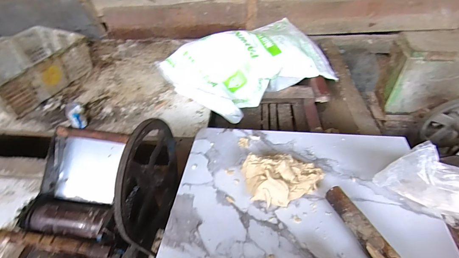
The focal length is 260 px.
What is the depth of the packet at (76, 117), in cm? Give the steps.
Opposite edges: (76, 102), (76, 128)
True size ≈ 10.3 cm
Size in pixels = 128 − 102 = 26 px
Depth = focal length × true size ÷ size in pixels = 260 × 10.3 ÷ 26 = 103.0 cm
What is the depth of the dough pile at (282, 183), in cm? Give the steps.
Opposite edges: (241, 172), (324, 174)
True size ≈ 16.3 cm
Size in pixels = √((324 − 241)² + (174 − 172)²) = 83 px
Depth = focal length × true size ÷ size in pixels = 260 × 16.3 ÷ 83 = 51.1 cm
